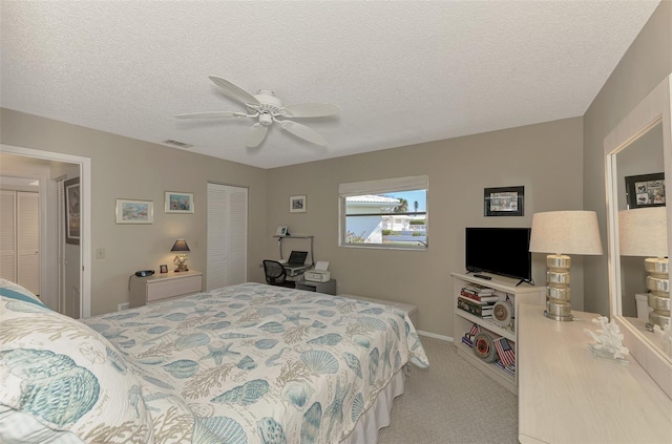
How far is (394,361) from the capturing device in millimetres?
2012

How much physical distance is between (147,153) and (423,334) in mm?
4290

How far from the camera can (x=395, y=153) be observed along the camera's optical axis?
3893 millimetres

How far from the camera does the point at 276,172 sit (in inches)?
203

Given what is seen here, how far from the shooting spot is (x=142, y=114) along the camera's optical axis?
2.73 metres

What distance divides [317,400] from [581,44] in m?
2.44

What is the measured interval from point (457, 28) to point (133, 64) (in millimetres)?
2043

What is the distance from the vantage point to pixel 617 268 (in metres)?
1.50

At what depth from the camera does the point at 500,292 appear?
279cm

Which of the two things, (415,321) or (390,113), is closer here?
(390,113)

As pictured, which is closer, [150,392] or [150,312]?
[150,392]

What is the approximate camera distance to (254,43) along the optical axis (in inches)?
64.3

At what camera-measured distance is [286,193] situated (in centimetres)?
502

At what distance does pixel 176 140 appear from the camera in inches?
139

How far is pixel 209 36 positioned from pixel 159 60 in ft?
1.61

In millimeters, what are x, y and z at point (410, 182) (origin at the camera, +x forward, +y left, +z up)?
(3730, -993, 535)

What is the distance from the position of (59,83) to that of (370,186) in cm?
329

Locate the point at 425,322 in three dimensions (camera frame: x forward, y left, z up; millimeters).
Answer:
(3564, -1151, -1293)

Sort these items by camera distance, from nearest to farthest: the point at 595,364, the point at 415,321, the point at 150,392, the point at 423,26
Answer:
the point at 150,392
the point at 595,364
the point at 423,26
the point at 415,321

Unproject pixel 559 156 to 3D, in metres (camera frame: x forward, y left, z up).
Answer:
(2.82, -2.27, 0.66)

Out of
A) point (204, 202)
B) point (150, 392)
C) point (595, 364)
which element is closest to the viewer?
point (150, 392)

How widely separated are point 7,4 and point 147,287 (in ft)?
8.77
